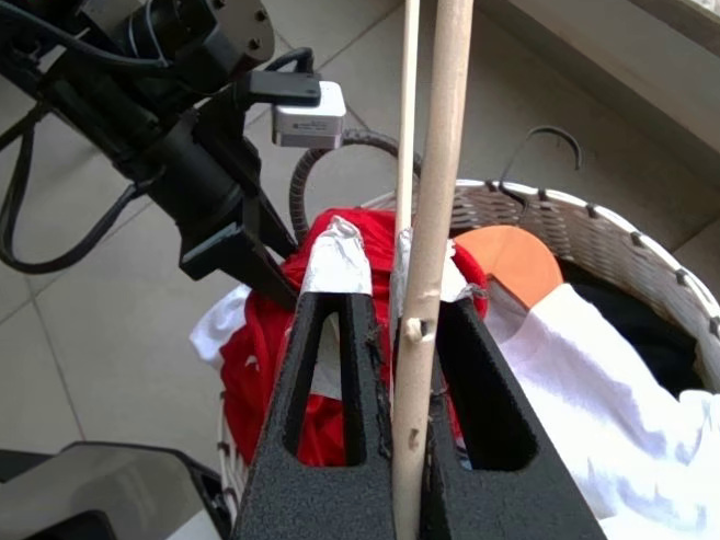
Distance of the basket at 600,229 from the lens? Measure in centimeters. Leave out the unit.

51.0

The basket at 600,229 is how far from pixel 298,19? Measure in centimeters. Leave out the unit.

88.3

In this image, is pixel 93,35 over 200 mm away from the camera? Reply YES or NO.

YES

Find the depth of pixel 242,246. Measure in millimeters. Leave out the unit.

409

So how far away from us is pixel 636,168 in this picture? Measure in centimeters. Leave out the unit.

89.0

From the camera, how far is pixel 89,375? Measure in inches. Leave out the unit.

41.6

